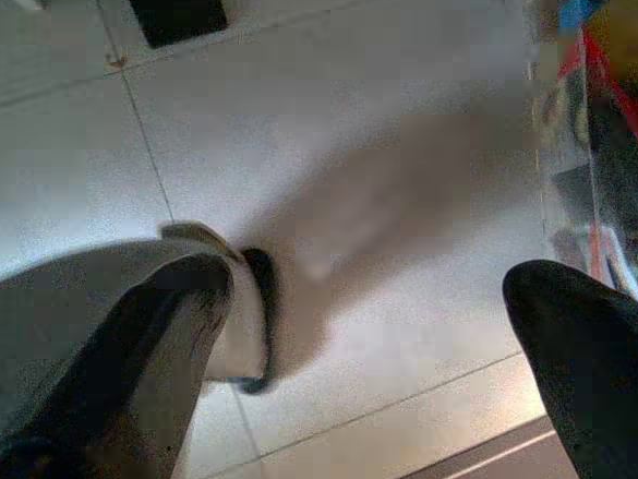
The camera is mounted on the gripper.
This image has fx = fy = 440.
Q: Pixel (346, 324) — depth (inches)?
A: 25.5 inches
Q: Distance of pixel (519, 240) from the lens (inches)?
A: 26.3 inches
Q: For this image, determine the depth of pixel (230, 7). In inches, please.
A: 23.6 inches
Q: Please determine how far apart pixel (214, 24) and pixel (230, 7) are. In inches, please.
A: 1.3 inches
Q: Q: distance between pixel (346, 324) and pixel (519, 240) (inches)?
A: 11.6 inches
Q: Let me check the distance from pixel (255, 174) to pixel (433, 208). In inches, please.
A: 10.5 inches
